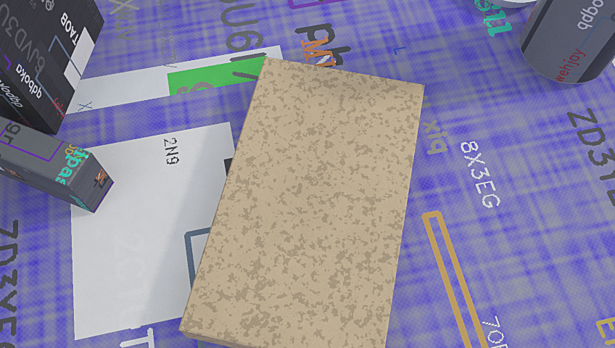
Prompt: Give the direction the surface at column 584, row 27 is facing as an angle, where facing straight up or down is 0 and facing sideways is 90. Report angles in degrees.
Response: 90 deg

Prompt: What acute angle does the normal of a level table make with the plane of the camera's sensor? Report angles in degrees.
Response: 64 deg

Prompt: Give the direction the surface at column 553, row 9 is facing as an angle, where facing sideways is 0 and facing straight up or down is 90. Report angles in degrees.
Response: 0 deg

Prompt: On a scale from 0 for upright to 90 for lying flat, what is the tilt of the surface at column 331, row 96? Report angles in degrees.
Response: 90 deg

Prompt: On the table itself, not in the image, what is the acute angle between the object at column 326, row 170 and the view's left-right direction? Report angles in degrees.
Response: 78 deg

